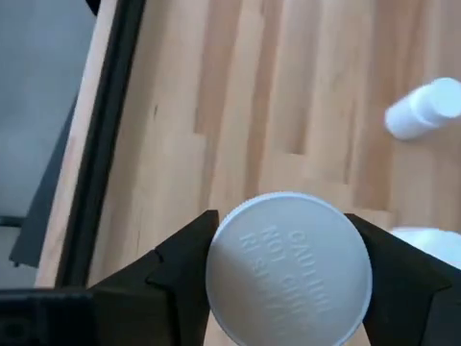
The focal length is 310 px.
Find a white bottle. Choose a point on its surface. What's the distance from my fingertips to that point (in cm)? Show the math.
Where the fingertips would meet: pixel (285, 230), depth: about 11.0 cm
White bottle: pixel (437, 102), depth: about 25.6 cm
Forward = object depth - fingertip depth = 25.6 - 11.0 = 14.6 cm
Right of the fingertips: about 14.0 cm
Down from the fingertips: about -8.0 cm
Distance = sqrt(forward^2 + right^2 + down^2) = sqrt(14.6^2 + 14.0^2 + (-8.0)^2) = 21.8 cm
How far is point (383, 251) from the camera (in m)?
0.078
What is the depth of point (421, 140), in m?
0.326
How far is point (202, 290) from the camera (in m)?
0.084
